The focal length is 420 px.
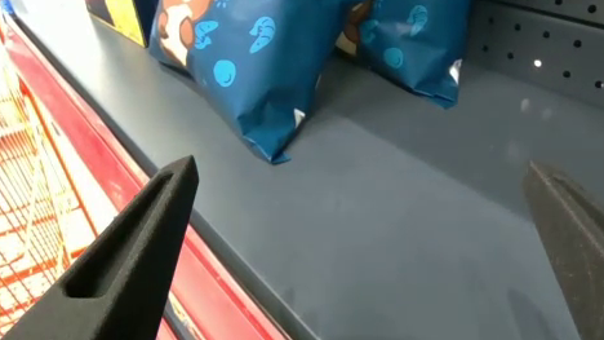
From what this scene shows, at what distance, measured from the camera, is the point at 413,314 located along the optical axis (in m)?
0.19

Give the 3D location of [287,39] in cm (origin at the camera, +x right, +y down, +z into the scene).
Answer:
(-0.8, -7.8, 25.9)

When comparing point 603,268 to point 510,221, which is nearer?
point 603,268

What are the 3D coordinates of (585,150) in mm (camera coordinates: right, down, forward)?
(196, -14, 281)

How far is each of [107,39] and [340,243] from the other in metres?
0.36

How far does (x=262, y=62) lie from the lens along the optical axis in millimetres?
258

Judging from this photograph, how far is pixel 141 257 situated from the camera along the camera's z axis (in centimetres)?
8.7

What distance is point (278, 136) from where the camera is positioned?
28.0 centimetres

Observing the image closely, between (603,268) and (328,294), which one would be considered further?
(328,294)

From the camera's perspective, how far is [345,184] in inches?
10.39

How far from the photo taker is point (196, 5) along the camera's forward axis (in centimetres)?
27.9

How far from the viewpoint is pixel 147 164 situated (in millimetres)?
290

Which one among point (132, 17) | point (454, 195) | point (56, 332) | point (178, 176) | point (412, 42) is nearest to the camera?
point (56, 332)

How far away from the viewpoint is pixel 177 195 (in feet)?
0.36

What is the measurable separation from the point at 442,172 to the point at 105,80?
0.29 m

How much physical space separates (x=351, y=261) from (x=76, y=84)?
0.30 meters

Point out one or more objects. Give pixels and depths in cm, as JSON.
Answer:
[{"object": "grey shelf", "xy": [412, 276], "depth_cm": 20.6}, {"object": "blue chip bags", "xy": [256, 43], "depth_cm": 25.6}]

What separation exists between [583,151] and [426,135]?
10.7 centimetres
